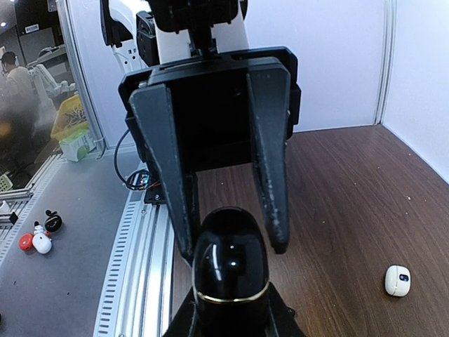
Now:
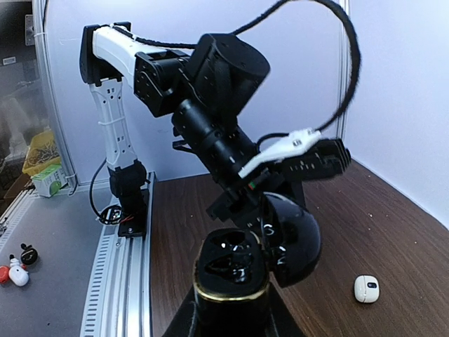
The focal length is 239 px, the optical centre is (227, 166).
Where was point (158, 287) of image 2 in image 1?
[181, 259]
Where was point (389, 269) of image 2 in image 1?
[423, 262]
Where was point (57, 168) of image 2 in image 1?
[85, 132]
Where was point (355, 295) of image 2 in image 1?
[385, 287]
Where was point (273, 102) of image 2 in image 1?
[313, 67]
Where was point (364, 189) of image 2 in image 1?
[404, 168]
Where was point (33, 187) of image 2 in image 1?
[61, 152]
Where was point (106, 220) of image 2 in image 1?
[133, 186]
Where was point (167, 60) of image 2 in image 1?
moved
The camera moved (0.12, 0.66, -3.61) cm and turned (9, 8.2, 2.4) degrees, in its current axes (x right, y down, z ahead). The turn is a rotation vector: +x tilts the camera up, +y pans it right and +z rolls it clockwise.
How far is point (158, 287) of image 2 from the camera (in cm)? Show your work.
Match in image 1: (181, 259)
Lens distortion: too large to triangulate
Depth by eye ~ 38.2 cm
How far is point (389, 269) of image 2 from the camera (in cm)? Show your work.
Match in image 1: (423, 262)
Lens distortion: too large to triangulate
Depth by eye ~ 36.2 cm
